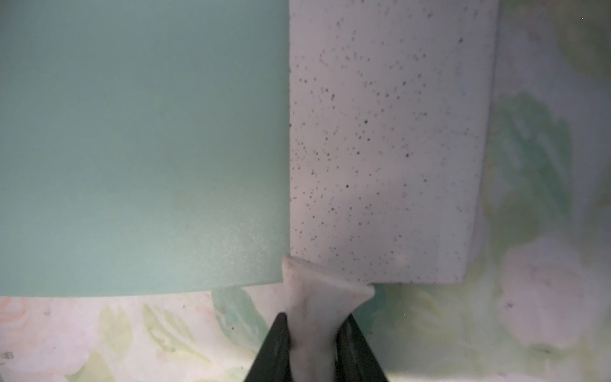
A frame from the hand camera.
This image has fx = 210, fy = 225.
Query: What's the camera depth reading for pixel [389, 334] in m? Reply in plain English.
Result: Close to 0.094 m.
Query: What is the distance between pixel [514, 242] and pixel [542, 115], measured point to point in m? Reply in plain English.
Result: approx 0.043 m
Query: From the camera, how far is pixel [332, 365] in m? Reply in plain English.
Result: Depth: 0.082 m.
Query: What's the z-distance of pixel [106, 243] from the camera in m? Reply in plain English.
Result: About 0.101 m.
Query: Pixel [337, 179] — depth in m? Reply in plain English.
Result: 0.083 m.
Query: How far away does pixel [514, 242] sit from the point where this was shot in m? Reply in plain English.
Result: Looks like 0.082 m.
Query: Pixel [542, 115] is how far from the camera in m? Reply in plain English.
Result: It's about 0.074 m away.
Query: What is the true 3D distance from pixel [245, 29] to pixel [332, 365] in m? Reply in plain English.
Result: Roughly 0.121 m.
